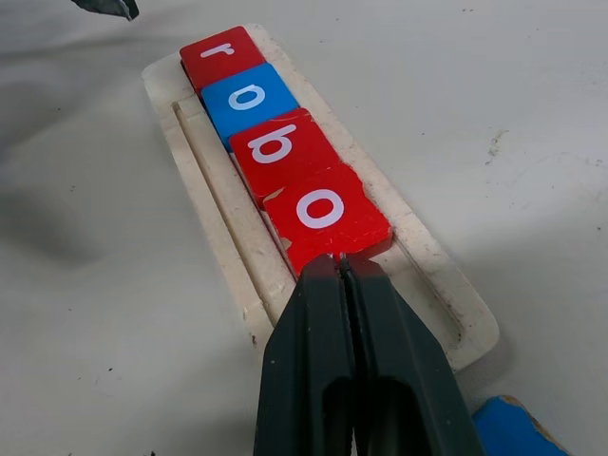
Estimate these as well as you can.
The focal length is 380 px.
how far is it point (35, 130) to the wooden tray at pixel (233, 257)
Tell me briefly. approx 118 mm
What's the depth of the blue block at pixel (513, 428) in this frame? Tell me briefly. About 82 mm.
